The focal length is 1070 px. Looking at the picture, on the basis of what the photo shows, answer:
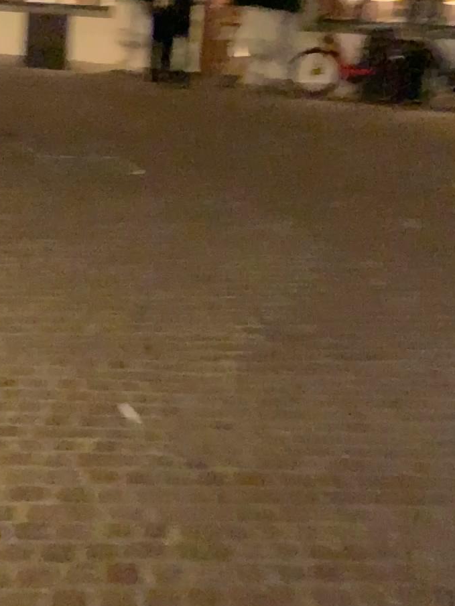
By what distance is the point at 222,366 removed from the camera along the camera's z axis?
3980 millimetres

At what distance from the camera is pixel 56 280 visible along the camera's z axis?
4.80 m

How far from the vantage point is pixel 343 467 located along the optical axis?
10.6 ft

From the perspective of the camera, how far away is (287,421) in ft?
11.6

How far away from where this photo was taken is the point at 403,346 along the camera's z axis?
4.42 metres

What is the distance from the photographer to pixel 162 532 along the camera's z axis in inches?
108

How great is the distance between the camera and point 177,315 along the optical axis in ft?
14.8

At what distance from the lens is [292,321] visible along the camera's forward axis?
460cm
